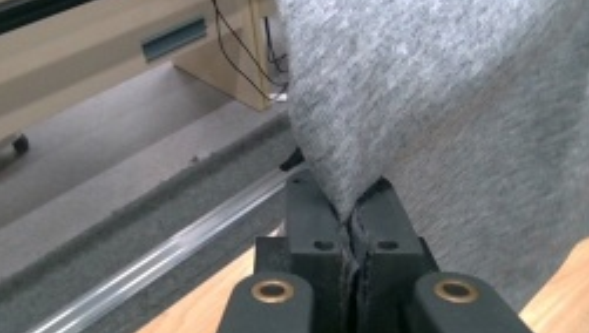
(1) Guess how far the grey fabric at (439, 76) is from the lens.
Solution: Its depth is about 9.9 cm.
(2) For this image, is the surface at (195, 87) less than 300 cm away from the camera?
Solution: Yep.
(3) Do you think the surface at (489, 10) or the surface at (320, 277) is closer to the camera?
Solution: Should be the surface at (320, 277).
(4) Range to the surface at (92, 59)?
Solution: About 130.8 cm from the camera.
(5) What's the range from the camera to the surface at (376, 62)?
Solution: Estimated at 9.5 cm.
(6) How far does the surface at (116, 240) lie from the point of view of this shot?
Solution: Estimated at 136.9 cm.
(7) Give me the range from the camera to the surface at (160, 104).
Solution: It's about 187.8 cm away.
